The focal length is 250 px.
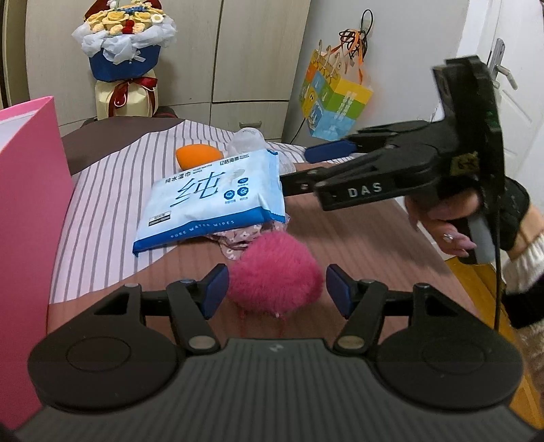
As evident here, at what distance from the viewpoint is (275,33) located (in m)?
0.780

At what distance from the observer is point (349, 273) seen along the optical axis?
0.213 meters

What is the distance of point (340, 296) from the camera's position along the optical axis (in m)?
0.113

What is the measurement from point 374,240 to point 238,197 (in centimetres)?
15.9

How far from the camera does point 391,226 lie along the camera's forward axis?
0.278m

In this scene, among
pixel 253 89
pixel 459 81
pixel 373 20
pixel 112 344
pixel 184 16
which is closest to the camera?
pixel 112 344

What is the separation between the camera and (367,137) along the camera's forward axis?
0.230 m

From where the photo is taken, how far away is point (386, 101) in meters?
0.577

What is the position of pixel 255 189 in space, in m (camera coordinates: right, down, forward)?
(-0.013, -0.014, 0.173)

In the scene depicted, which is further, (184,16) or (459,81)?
(184,16)

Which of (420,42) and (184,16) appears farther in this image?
(184,16)

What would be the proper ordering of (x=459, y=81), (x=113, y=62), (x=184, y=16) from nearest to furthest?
(x=459, y=81) < (x=113, y=62) < (x=184, y=16)

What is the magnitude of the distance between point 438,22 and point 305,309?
2.104ft

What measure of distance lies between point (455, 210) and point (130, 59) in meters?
0.660

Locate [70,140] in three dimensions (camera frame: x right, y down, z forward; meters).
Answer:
(-0.318, -0.107, 0.288)

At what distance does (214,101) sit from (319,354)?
3.163ft

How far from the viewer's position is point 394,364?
0.160 feet

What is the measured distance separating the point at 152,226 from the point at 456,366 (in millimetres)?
195

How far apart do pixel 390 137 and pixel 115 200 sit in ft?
0.876

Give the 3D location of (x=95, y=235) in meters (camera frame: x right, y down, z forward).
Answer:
(-0.159, 0.023, 0.183)

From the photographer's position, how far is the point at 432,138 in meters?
0.152

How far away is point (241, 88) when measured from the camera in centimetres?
89.0
